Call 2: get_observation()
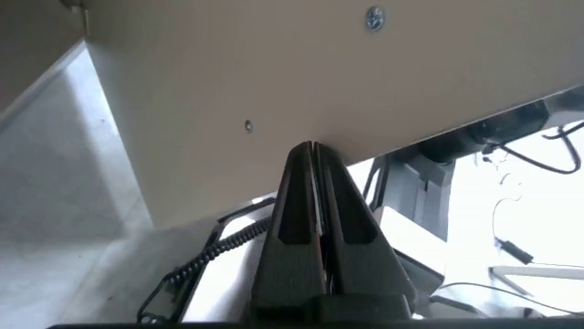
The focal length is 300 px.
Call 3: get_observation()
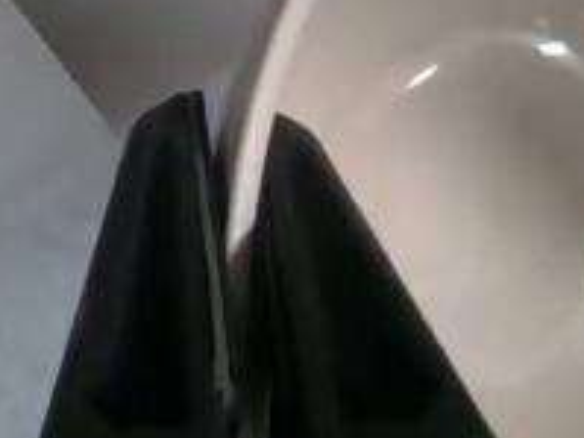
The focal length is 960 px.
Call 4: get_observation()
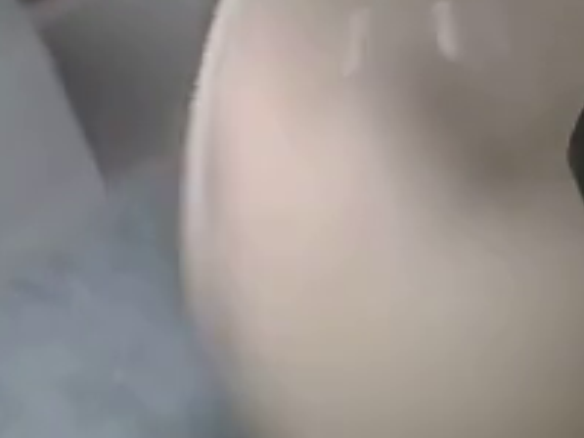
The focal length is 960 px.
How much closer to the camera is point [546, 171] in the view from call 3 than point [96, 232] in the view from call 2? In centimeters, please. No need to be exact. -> 42 centimetres
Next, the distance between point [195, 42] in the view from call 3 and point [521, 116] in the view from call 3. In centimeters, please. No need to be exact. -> around 40 centimetres
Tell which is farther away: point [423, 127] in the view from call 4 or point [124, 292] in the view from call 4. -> point [124, 292] in the view from call 4
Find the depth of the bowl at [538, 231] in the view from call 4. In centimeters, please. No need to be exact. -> around 18 centimetres
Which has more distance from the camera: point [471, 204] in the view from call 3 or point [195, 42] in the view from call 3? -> point [195, 42] in the view from call 3
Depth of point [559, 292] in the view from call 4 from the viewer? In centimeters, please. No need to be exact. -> around 19 centimetres
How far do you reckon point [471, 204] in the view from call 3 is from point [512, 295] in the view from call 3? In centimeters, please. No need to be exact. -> around 2 centimetres
